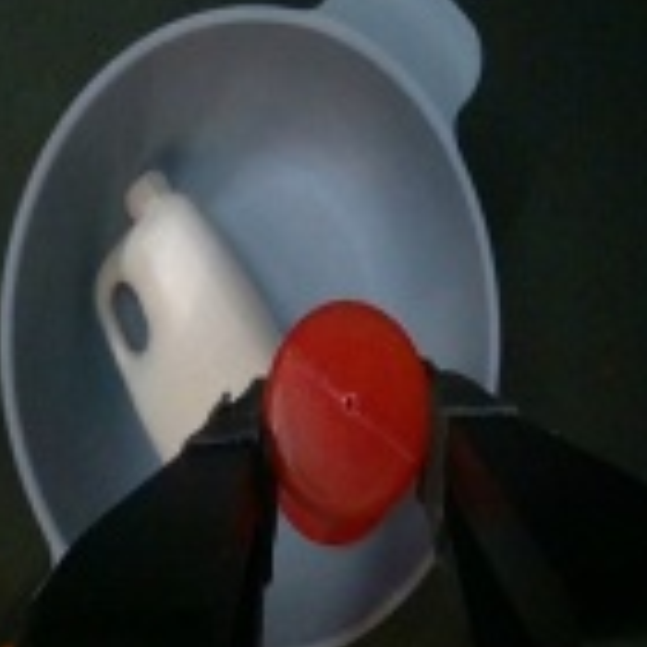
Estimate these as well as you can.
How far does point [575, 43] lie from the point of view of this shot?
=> 9.2 inches.
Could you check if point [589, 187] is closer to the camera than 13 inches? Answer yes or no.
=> Yes.
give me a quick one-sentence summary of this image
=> A gripper with dark fingers is holding a red rounded object over a blue-grey tub that has a white jug-like bottle lying in it.
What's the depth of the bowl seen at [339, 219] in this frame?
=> 8.7 inches.
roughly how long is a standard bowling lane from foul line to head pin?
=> It's about 18.3 m, or 60 feet.
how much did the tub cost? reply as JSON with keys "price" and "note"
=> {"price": null, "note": "can't tell the price from a photo"}
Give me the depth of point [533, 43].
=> 9.2 inches.
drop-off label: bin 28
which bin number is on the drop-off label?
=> The drop-off label says bin 28.
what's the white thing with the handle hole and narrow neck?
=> It looks like a plastic jug or bottle.
